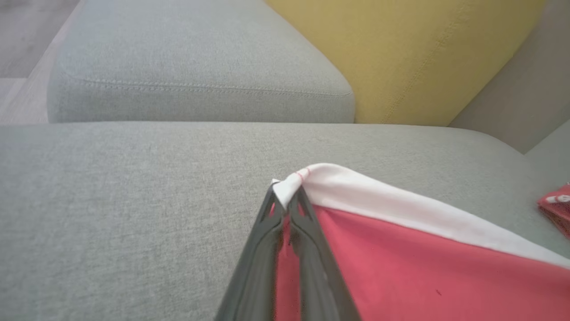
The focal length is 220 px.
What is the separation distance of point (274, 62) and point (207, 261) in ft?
1.27

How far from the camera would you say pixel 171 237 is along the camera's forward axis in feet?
0.41

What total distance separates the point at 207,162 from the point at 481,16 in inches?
20.68

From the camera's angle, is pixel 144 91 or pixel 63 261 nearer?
pixel 63 261

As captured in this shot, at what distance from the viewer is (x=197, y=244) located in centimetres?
12.5

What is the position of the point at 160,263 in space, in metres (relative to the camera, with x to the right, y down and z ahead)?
(-0.066, 0.049, 0.113)

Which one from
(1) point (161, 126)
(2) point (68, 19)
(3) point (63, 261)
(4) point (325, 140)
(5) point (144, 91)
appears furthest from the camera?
(2) point (68, 19)

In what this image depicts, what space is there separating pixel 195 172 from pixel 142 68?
24.0 centimetres

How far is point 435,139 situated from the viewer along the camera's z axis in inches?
13.48

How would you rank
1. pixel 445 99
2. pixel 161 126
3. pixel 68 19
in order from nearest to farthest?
pixel 161 126 < pixel 445 99 < pixel 68 19

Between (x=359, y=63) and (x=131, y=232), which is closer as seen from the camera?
(x=131, y=232)

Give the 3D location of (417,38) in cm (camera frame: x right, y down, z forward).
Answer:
(25.8, -25.8, 41.5)

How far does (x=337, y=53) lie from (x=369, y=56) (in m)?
0.11

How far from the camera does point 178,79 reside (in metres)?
0.32

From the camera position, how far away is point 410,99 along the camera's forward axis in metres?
0.48

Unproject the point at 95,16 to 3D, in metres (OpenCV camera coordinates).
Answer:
(-0.334, -0.271, 0.362)

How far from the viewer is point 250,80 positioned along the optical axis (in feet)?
1.21

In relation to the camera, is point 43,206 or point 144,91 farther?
point 144,91

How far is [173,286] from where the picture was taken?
107 mm

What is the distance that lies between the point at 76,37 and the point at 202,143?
0.32 meters

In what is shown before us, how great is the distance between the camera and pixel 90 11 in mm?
379

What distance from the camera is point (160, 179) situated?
0.15 m
